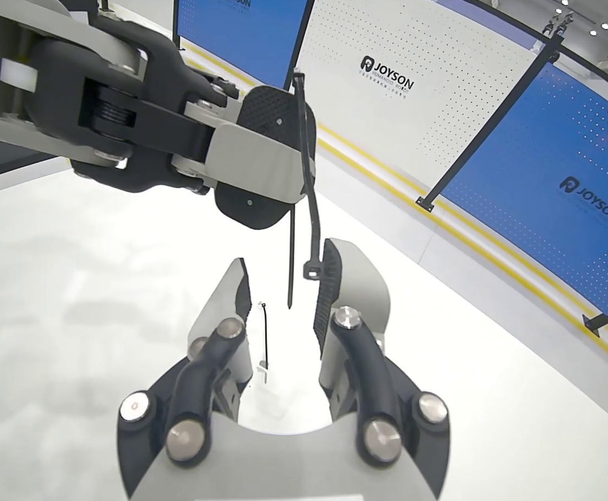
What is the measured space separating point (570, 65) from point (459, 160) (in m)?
0.518

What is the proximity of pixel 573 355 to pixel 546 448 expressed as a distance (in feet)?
6.147

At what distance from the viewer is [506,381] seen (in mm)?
406

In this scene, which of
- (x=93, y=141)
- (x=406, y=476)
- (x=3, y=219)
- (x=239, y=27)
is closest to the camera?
(x=406, y=476)

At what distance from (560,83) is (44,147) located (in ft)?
4.975

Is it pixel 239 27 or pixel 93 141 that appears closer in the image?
pixel 93 141

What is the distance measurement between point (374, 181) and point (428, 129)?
0.388 m

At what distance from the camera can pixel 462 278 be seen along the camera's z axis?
1.687m

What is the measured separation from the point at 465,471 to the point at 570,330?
2107 millimetres

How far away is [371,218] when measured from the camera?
164.8 cm

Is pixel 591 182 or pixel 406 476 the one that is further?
pixel 591 182

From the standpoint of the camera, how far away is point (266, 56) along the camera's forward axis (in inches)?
56.83

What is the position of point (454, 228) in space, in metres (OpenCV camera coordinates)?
(0.831, -0.117, 1.499)

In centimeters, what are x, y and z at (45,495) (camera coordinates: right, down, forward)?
(-18.8, 18.1, 17.5)

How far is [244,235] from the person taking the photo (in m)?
0.407

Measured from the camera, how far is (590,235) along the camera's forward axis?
3.805 feet

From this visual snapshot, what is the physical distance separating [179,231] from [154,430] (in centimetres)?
34.3

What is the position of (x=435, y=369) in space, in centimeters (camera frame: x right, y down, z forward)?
(18.0, 16.5, 37.5)

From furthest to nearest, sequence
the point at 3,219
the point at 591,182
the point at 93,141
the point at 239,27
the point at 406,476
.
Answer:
1. the point at 239,27
2. the point at 591,182
3. the point at 3,219
4. the point at 93,141
5. the point at 406,476

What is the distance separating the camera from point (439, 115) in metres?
1.205

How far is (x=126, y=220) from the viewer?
0.348 metres

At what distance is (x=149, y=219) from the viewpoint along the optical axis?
363 mm

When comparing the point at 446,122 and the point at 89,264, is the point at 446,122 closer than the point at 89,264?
No
